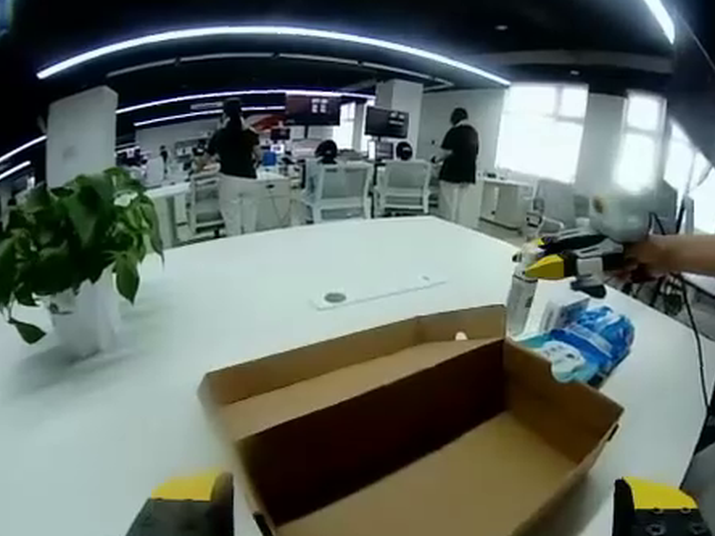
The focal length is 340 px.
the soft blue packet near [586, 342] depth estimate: 41 centimeters
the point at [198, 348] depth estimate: 47 centimeters
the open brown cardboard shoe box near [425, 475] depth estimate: 26 centimeters
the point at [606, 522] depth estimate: 18 centimeters
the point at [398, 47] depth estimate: 390 centimeters
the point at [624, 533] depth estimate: 5 centimeters
